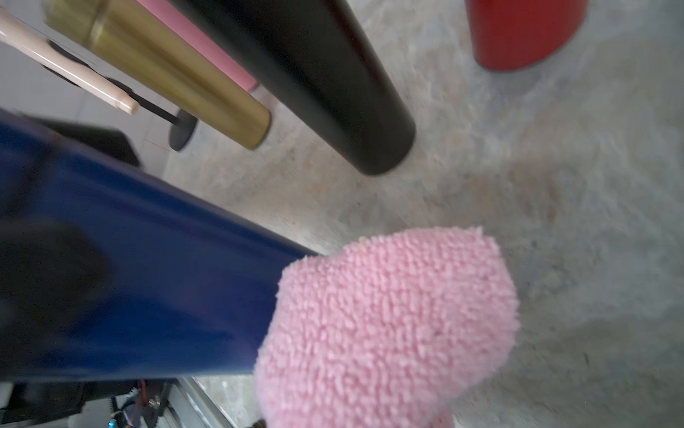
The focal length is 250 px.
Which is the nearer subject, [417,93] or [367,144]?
[367,144]

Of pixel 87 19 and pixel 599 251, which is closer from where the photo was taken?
pixel 599 251

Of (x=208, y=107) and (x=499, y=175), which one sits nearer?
(x=499, y=175)

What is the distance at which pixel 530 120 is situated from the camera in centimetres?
18.6

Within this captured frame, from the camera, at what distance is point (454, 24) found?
24.4 cm

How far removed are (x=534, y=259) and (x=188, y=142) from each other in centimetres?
65.5

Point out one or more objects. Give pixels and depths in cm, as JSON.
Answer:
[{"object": "gold thermos", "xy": [167, 64], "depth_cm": 26.9}, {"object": "blue thermos", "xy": [155, 281], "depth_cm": 6.7}, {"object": "pink cloth", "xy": [387, 327], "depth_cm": 5.4}]

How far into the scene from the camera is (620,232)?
146 mm

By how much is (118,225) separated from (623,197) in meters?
0.231

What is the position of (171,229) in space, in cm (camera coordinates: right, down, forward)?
(-4.9, 0.4, 6.9)

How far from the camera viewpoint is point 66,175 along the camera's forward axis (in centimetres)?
5.6

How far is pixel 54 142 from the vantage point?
57mm

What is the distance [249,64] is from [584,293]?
0.221m

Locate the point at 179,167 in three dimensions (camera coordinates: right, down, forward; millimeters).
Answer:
(-379, -99, 559)

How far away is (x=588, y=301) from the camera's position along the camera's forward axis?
0.144m

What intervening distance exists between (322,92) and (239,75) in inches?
13.31

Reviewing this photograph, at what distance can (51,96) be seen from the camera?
1.639 ft

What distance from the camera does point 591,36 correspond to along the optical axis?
18.1cm
